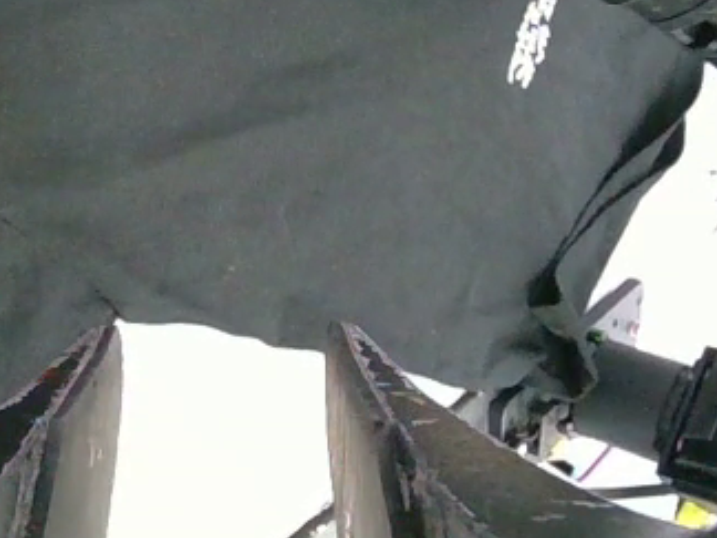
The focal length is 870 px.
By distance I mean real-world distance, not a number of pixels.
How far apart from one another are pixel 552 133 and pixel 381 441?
383mm

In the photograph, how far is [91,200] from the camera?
0.23 m

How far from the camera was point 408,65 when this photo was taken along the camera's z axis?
338 millimetres

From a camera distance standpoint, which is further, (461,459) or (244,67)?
(244,67)

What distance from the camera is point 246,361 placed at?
1.021ft

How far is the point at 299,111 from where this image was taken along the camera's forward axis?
11.51 inches

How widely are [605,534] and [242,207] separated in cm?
22.3

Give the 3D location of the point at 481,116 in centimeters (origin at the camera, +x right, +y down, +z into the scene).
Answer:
(5.4, -6.8, 39.7)

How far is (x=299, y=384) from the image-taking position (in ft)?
1.12

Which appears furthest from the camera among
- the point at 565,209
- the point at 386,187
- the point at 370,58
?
the point at 565,209

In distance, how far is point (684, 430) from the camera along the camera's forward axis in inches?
19.74

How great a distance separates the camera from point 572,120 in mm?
475

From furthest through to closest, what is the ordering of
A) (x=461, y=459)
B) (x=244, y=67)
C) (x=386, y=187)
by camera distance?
(x=386, y=187) > (x=244, y=67) > (x=461, y=459)

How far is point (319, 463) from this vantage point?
1.205 feet

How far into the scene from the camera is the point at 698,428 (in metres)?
0.49

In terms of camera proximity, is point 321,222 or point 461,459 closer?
point 461,459

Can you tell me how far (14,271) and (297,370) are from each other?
14.4cm

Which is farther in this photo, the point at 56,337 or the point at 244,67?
the point at 244,67

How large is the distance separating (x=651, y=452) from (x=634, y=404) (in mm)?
30

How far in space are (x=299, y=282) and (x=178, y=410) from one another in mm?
66

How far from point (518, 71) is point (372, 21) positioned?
12.2 cm

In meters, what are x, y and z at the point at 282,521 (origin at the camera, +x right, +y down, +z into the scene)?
(-0.032, 0.103, 0.355)

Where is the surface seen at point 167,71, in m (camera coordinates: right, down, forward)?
(-0.054, -0.055, 0.236)
